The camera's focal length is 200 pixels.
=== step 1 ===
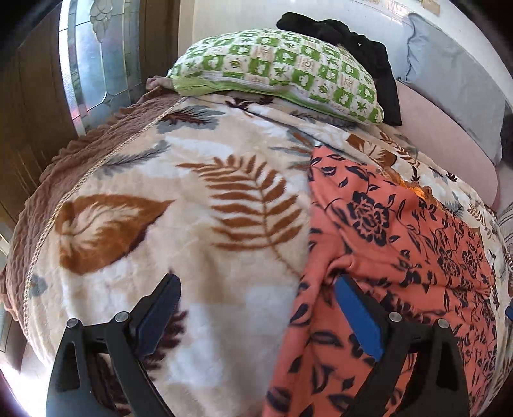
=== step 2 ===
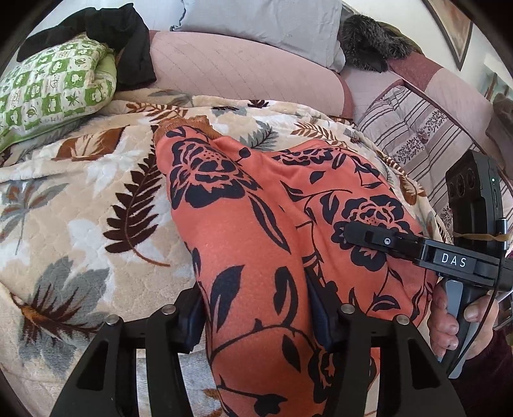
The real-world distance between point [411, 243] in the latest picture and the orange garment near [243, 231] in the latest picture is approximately 12 cm.
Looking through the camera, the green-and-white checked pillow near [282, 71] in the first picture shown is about 31 cm away.
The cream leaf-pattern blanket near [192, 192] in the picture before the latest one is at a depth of 21 cm.
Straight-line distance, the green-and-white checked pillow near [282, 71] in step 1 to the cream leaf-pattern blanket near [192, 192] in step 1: 32 cm.
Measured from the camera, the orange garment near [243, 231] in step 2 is 10 cm away.
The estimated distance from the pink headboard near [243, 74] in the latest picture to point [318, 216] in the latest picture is 44 cm.
